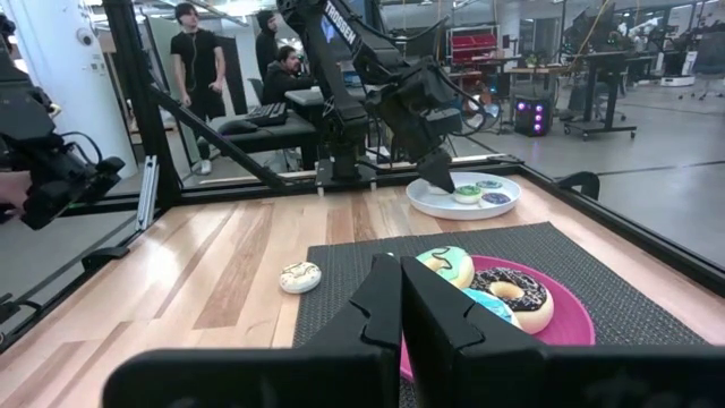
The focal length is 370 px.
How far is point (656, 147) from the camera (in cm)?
328.3
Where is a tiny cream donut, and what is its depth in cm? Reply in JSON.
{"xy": [300, 275], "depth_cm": 43.0}
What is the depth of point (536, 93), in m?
3.75
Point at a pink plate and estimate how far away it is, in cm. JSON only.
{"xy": [570, 329], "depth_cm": 31.3}
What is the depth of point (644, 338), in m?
0.32
